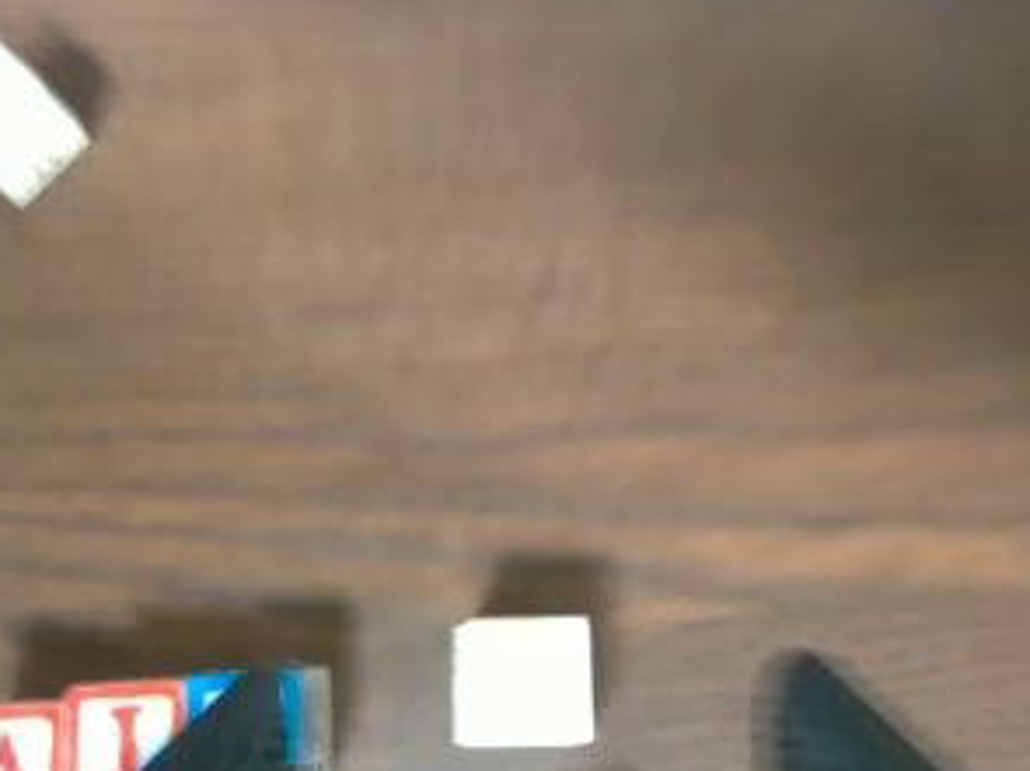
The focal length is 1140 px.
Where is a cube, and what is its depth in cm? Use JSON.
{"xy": [521, 657], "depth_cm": 27.8}
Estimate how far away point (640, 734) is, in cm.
30.0
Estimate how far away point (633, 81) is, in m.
0.351
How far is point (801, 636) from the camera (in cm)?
30.4
